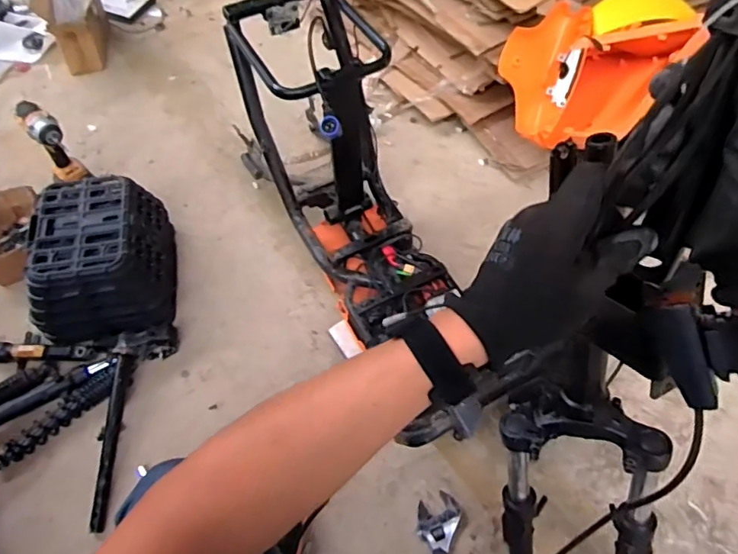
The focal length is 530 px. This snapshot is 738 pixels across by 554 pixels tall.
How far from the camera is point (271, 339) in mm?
1093

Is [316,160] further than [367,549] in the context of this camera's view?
Yes

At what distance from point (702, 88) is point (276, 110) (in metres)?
1.215

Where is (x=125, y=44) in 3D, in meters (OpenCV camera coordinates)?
(-0.794, -0.756, 1.685)

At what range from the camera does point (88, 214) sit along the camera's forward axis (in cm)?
104.4

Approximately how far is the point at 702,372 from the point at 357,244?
2.556 ft

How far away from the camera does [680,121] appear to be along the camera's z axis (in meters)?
0.285

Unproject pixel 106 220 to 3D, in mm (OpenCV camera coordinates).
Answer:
(-534, -114, 1050)

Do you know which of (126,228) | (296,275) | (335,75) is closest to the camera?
(335,75)

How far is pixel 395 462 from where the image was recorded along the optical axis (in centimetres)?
95.9

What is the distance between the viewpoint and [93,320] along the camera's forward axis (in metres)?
1.038

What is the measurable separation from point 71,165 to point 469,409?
1.114 metres

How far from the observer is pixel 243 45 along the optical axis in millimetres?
923

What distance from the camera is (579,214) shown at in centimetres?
32.4

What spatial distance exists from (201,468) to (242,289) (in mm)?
867

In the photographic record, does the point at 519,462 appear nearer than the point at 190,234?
Yes

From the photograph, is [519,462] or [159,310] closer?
[519,462]

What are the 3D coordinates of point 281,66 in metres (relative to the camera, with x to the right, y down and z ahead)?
(-0.279, -0.668, 1.670)

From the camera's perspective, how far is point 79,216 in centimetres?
103.1

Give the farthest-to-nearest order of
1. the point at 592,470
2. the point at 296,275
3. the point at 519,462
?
the point at 296,275 → the point at 592,470 → the point at 519,462

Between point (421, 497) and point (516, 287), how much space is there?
2.272 feet

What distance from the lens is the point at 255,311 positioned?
1127 millimetres

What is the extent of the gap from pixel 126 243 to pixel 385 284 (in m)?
0.508
